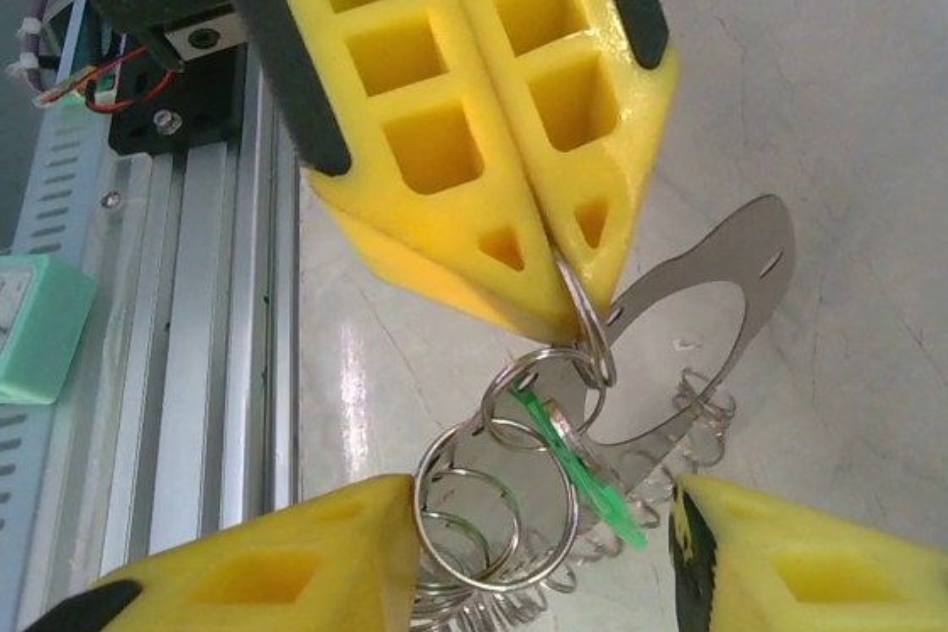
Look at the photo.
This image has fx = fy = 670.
1. Seen from the camera, in which direction would pushing the aluminium rail at x=187, y=360 sideways first bring it nearer to the flat metal tag at x=720, y=317: left or right?
right
2. If the photo were mistakenly rotated 180 degrees and then flipped left-to-right, which side of centre would the flat metal tag at x=720, y=317 be on, right or left?
right
3. If the aluminium rail at x=187, y=360 swapped spots with whatever lies at the centre of the frame, would the aluminium rail at x=187, y=360 head left or right?
right
